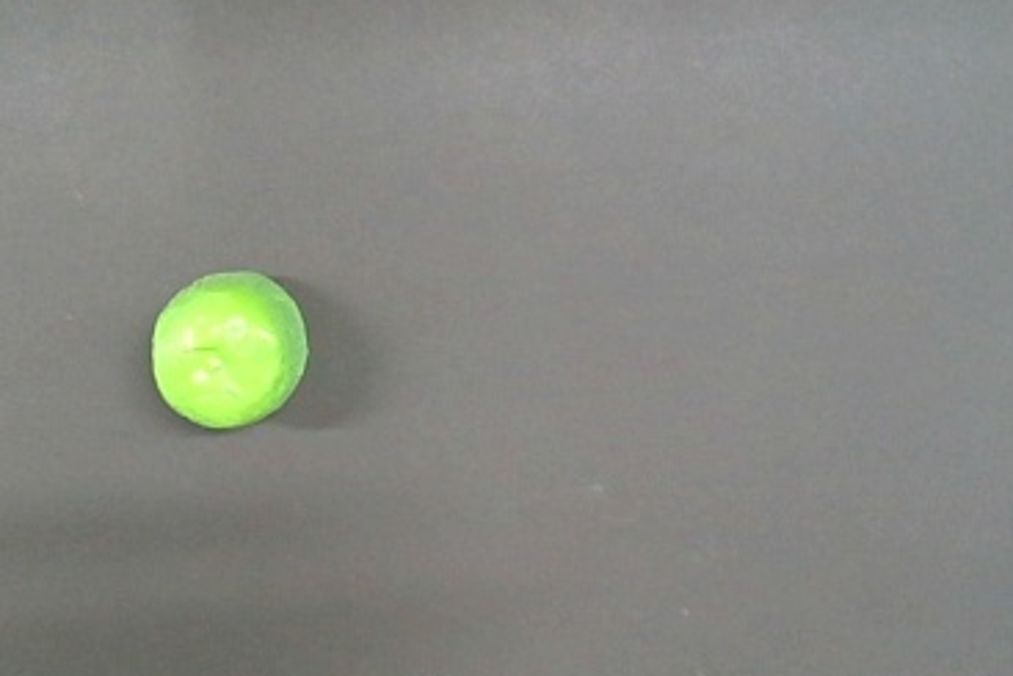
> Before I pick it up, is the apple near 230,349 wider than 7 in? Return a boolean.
false
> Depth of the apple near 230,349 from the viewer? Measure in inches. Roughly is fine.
20 in
